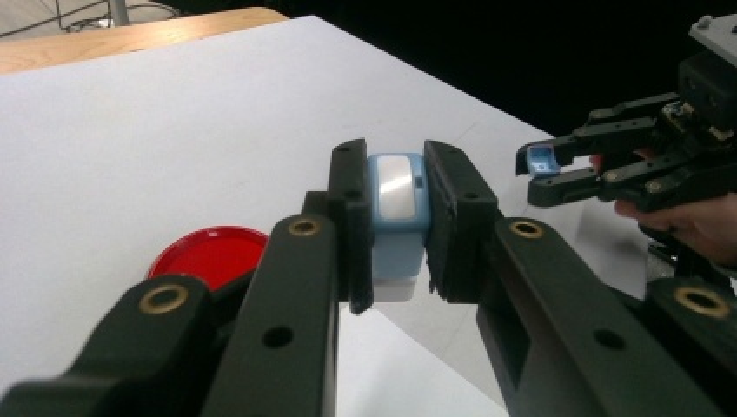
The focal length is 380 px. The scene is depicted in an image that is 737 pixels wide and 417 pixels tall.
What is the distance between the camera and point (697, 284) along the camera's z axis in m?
0.063

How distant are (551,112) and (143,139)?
784mm

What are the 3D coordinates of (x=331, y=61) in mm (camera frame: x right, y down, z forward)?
(-46, -178, 455)

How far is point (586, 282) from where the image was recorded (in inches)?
2.43

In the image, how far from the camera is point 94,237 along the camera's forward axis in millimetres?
213

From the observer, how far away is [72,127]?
268mm

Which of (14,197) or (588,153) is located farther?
(588,153)

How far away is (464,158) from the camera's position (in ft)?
0.329

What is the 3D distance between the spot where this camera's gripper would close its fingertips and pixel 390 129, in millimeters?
278

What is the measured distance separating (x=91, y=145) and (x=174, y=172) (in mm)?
61

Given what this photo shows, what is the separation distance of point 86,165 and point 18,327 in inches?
4.53

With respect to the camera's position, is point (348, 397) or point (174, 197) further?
point (174, 197)

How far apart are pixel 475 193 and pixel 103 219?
0.748 ft

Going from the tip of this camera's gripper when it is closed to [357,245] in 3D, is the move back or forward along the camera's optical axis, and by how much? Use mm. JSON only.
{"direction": "back", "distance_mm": 21}

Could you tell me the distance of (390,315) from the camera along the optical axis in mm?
224

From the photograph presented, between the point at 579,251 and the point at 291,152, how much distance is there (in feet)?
0.826

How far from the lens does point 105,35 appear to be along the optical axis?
402 mm

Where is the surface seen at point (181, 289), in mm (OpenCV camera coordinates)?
(-31, 13, 61)

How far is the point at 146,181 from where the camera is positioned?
251 millimetres

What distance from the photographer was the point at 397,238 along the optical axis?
0.098m

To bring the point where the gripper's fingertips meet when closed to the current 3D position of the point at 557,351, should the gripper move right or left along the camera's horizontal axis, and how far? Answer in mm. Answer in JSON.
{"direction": "right", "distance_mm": 22}

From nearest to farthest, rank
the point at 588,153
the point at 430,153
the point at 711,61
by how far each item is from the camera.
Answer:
the point at 430,153, the point at 711,61, the point at 588,153

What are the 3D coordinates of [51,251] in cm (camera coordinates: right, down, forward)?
(-17.0, 2.3, 20.0)

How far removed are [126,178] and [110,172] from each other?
11mm

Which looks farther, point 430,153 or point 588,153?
point 588,153

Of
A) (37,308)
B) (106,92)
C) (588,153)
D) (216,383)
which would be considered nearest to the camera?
(216,383)

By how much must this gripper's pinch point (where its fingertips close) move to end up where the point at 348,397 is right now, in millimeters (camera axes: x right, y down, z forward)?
(-15, 97, 77)
